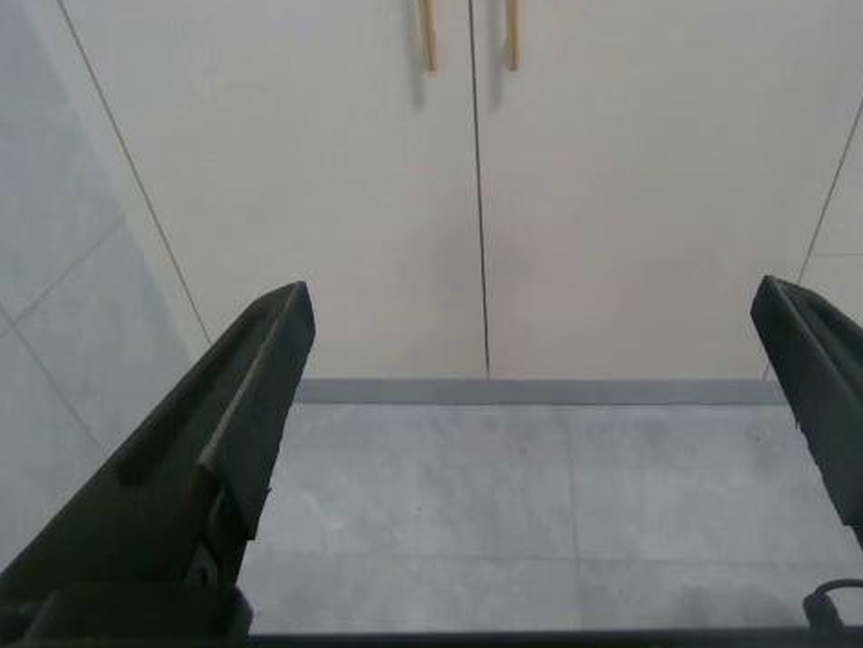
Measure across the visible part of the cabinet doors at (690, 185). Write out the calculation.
Physical size ≈ 40.6 cm
Endpoints: (482, 185), (829, 185)
Size in pixels = 829 - 482 = 347 px
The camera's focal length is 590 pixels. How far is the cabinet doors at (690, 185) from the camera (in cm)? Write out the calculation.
Distance = focal length × physical size / size in pixels = 590 × 40.6 / 347 = 69.0 cm
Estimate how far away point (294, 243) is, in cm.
74.8
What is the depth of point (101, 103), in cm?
62.9
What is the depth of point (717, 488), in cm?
88.2
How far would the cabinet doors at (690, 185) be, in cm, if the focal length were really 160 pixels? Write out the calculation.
Distance = focal length × physical size / size in pixels = 160 × 40.6 / 347 = 18.7 cm
